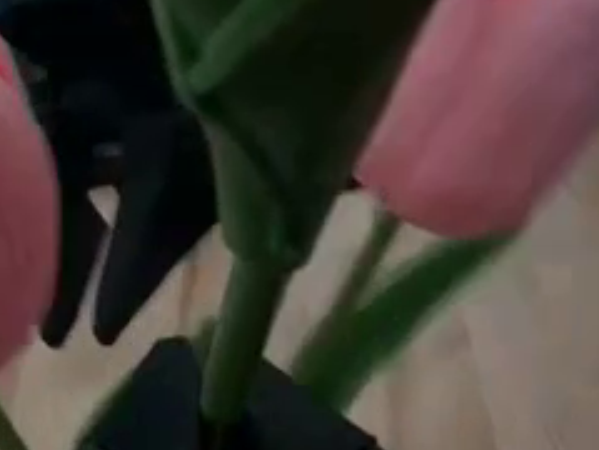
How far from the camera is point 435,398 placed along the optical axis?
46.6cm

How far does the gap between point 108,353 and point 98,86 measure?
29.3 cm

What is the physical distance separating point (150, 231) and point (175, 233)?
1.6 centimetres

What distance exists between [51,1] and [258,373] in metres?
0.207

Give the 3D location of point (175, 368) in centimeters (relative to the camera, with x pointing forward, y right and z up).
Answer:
(9.4, -1.5, -1.7)

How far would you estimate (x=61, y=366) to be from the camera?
550 millimetres

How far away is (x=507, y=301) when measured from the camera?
520 millimetres

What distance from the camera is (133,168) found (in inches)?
11.19

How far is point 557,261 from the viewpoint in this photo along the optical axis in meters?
0.542

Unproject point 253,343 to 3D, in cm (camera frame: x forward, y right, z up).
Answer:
(8.3, -0.5, -1.2)

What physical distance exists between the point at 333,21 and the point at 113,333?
0.248m

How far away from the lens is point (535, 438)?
43.3cm

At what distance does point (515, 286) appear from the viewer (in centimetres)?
53.0

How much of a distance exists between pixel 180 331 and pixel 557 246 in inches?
9.84

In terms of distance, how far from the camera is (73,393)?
20.56 inches

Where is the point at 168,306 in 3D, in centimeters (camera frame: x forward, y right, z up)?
(58.1, -9.6, -5.9)

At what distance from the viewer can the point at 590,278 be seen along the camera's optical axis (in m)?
0.523
